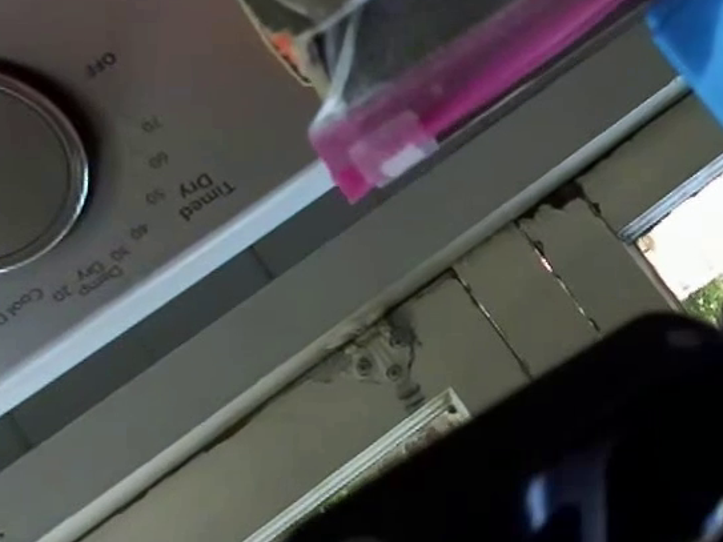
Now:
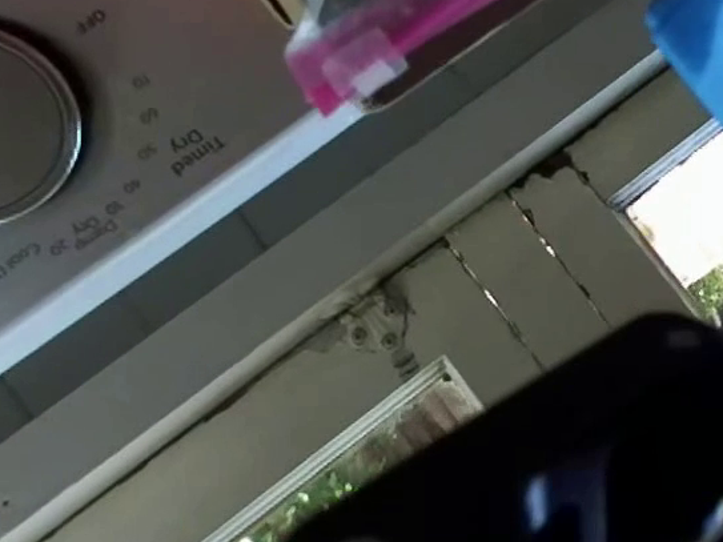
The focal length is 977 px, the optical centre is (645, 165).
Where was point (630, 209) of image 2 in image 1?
[641, 241]
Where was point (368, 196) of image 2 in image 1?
[376, 226]
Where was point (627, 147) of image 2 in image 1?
[640, 177]
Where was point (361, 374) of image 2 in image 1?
[365, 405]
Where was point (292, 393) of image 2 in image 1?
[295, 424]
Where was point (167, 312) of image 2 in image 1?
[169, 339]
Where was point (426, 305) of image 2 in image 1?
[433, 336]
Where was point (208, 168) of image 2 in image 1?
[217, 212]
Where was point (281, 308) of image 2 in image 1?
[286, 339]
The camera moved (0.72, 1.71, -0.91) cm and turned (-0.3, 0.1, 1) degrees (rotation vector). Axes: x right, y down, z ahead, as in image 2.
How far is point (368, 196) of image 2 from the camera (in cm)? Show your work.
Match in image 1: (376, 226)
Lens distortion: small
Without the rotation = (376, 226) rotated by (0.3, -0.1, -1) degrees = (375, 226)
Disparity in y = 226 − 196 = 30 px
Pixels from centre = 226 − 165 = 61 px
Depth = (focal length × move down − pixels from centre × move ahead) ÷ disparity = (977 × 1.71 − 61 × (-0.91)) ÷ 30 = (1670.67 − (-55.51)) ÷ 30 = 1726.18 ÷ 30 = 57.5 cm
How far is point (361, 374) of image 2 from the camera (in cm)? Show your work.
Match in image 1: (365, 405)
Lens distortion: small
Without the rotation = (365, 405) rotated by (0.3, -0.1, -1) degrees = (368, 405)
Disparity in y = 405 − 374 = 31 px
Pixels from centre = 405 − 165 = 240 px
Depth = (focal length × move down − pixels from centre × move ahead) ÷ disparity = (977 × 1.71 − 240 × (-0.91)) ÷ 31 = (1670.67 − (-218.4)) ÷ 31 = 1889.07 ÷ 31 = 60.9 cm
